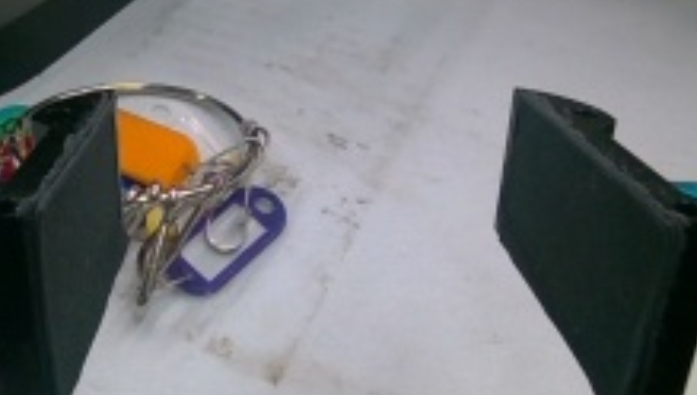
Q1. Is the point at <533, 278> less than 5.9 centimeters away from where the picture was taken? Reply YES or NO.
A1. NO

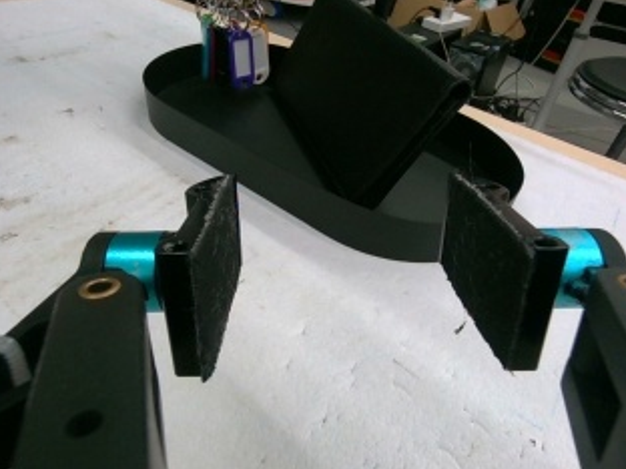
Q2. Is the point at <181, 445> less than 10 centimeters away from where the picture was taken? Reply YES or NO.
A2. NO

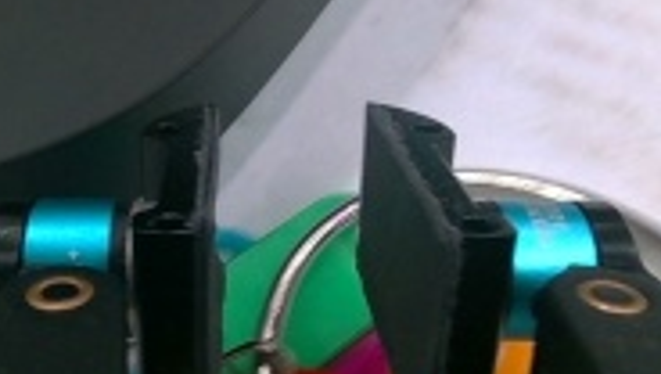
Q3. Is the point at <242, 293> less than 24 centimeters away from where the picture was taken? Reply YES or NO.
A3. YES

